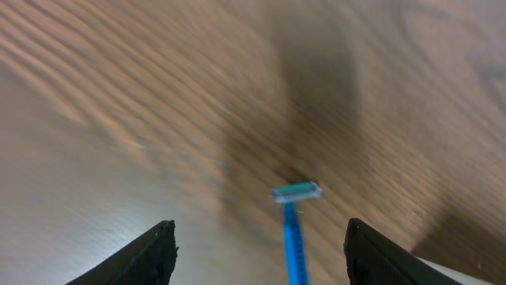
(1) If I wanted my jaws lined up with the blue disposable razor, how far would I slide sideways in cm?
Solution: right: 2.9 cm
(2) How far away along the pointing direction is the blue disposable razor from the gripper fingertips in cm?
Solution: around 8.8 cm
